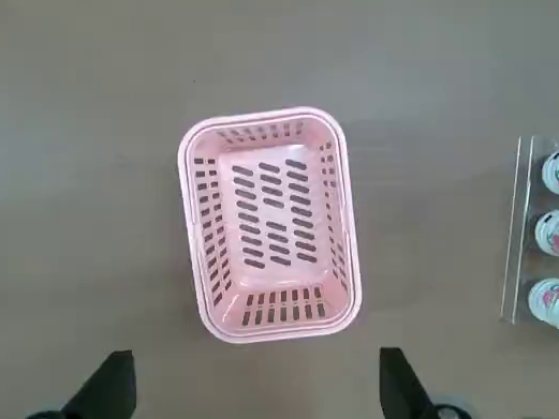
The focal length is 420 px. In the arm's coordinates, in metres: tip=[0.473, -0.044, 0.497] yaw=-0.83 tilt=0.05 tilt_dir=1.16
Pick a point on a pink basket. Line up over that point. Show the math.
Pink basket: at (270, 334)
Spot straight below the gripper: (286, 219)
Gap right in the image ≈ -0.017 m
Gap up in the image ≈ -0.127 m
Image right, in the arm's axes = (cos(yaw), sin(yaw)) = (cos(-0.83), sin(-0.83)) = (0.675, -0.738)
Image up, in the arm's axes = (-sin(yaw), cos(yaw)) = (0.738, 0.675)
Move = gap right × image right + gap up × image up = -0.017 × (0.675, -0.738) + (-0.127) × (0.738, 0.675) = (-0.105, -0.073) m
New position = tip + move = (0.473, -0.044) + (-0.105, -0.073) = (0.368, -0.117) m
Distance to move = √((-0.105)² + (-0.073)²) = 0.128 m
Lined up before moving (within 0.02 m)? 0.128 ≥ 0.02, so no
